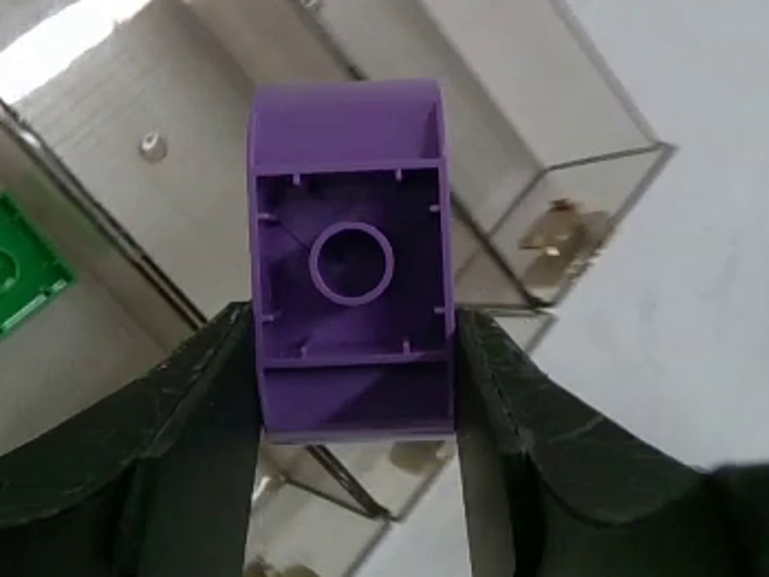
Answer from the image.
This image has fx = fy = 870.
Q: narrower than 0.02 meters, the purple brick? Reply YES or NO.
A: NO
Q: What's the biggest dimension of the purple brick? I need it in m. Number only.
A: 0.06
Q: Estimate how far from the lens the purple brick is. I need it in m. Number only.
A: 0.14
